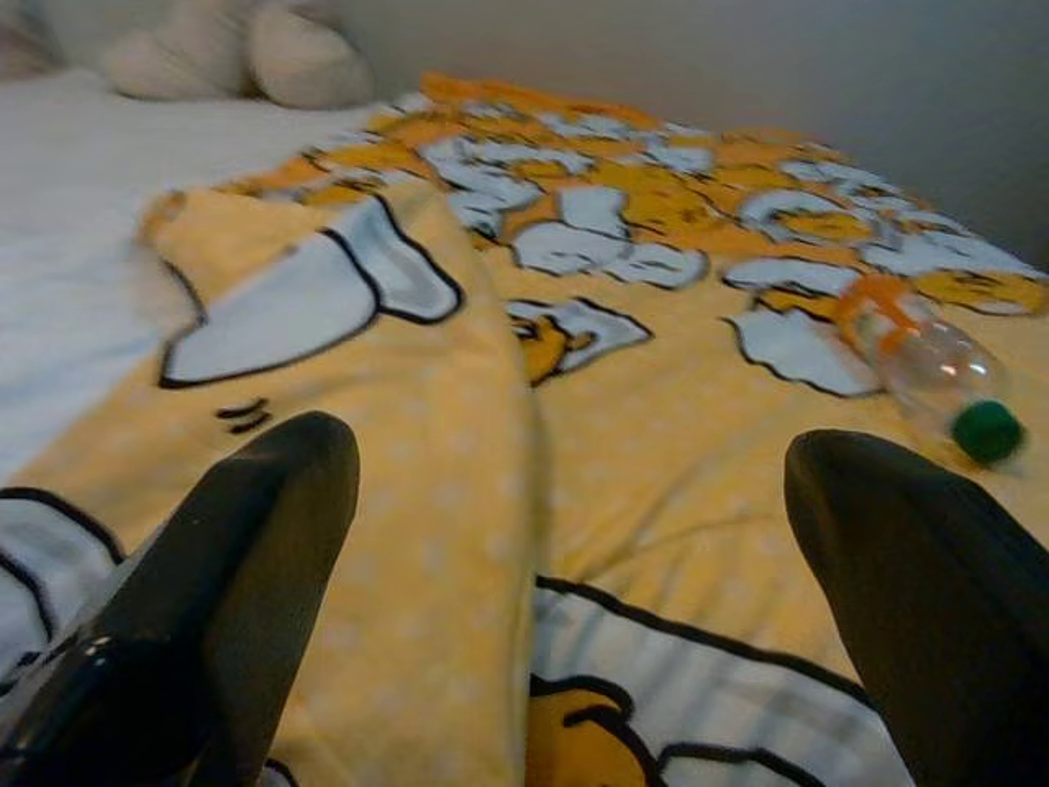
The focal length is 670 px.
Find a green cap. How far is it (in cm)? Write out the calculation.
Location: (985, 427)
Opposite edges: (967, 452), (1008, 410)
Span in pixels = √((1008 - 967)² + (452 - 410)²) = 59 px
Real span ≈ 2.9 cm
Distance from the camera = focal length · real span / span in pixels = 670 · 2.9 / 59 = 32.9 cm
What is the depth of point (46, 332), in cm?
42.9
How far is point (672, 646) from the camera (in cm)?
27.1
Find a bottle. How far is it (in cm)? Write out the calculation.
Location: (944, 381)
Opposite edges: (895, 397), (972, 339)
Span in pixels = √((972 - 895)² + (397 - 339)²) = 96 px
Real span ≈ 5.4 cm
Distance from the camera = focal length · real span / span in pixels = 670 · 5.4 / 96 = 37.7 cm
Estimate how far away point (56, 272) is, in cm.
51.0
